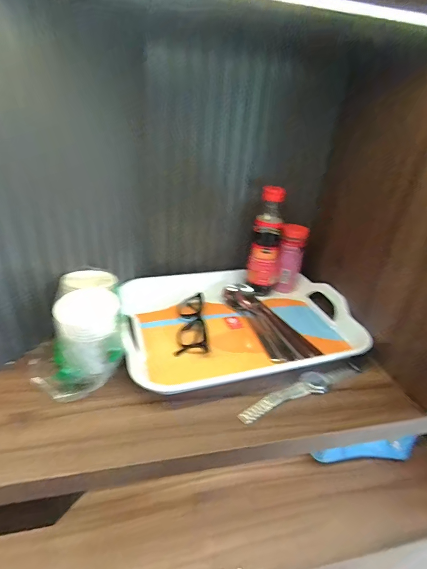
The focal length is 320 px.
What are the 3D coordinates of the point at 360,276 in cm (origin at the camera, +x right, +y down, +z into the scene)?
(29.6, -1.6, 64.3)

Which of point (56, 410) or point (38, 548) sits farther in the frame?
point (38, 548)

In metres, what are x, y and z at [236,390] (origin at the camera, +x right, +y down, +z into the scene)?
(0.030, 0.137, 0.414)

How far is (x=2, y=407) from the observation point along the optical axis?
0.370 meters

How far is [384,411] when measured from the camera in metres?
0.417

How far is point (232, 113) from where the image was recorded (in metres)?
0.511

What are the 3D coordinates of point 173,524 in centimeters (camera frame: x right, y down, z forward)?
(-8.2, 48.9, 65.1)

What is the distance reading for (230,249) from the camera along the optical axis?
24.66 inches

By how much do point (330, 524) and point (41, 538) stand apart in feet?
1.938

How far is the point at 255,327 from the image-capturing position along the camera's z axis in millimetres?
524

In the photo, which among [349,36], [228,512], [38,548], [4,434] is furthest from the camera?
[228,512]

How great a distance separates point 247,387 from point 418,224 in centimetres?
33.4

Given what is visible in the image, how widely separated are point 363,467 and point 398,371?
0.252 meters

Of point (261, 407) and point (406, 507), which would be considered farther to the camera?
point (406, 507)

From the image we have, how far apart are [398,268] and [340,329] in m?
0.150

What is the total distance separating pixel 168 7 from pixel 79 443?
1.791 feet

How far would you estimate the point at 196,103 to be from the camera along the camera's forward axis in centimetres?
49.5

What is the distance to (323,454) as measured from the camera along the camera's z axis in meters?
0.757

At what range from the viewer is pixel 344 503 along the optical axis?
2.377 feet

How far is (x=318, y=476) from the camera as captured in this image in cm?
74.3

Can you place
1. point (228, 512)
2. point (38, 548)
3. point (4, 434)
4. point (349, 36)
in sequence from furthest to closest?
point (228, 512), point (38, 548), point (349, 36), point (4, 434)

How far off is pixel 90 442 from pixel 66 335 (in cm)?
12.2

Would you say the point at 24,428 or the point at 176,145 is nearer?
the point at 24,428
